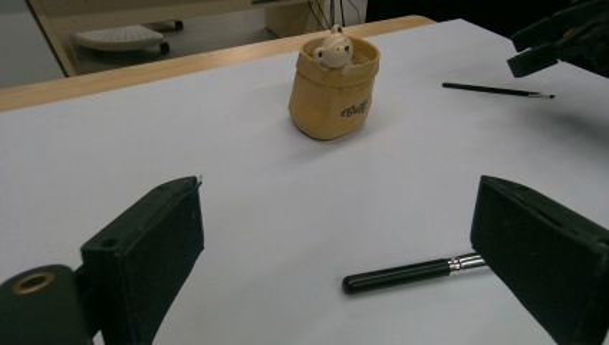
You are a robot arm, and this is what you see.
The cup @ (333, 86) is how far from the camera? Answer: The image puts the cup @ (333, 86) at a depth of 27.2 centimetres.
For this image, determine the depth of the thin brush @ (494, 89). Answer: The z-distance from the camera to the thin brush @ (494, 89) is 41.3 centimetres.
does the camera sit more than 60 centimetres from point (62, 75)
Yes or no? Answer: Yes.
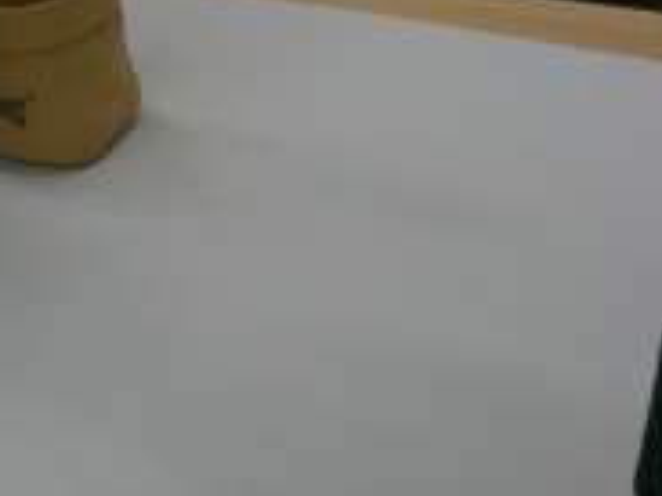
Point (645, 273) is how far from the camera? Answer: The image puts point (645, 273) at a depth of 28.9 centimetres.
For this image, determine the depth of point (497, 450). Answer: The z-distance from the camera to point (497, 450) is 23.2 centimetres.
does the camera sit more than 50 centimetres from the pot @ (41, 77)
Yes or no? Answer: No.
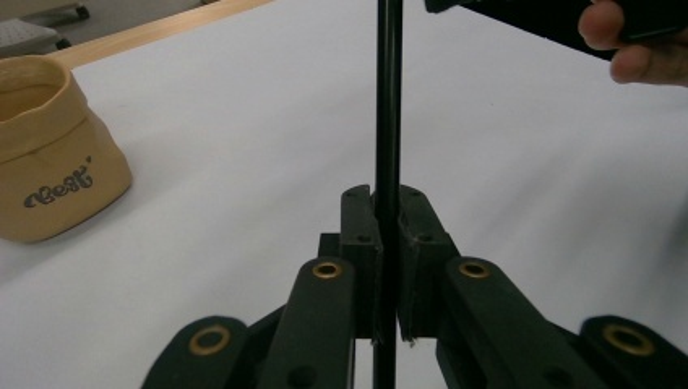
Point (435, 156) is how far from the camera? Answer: The image puts point (435, 156) at a depth of 26.1 centimetres.
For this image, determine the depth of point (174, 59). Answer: The z-distance from the camera to point (174, 59) is 34.7 centimetres.
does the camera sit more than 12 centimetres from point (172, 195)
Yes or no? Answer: Yes.
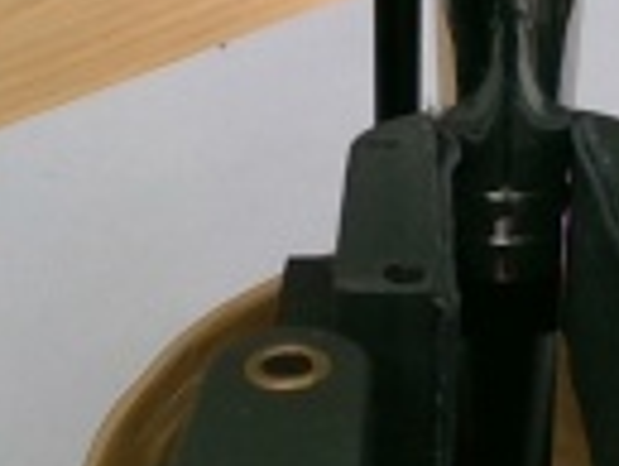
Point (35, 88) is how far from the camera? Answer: The image puts point (35, 88) at a depth of 30.7 centimetres.
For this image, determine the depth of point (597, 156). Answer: The z-distance from the camera to point (597, 156) is 9.0 centimetres.
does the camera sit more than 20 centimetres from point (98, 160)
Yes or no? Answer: Yes.
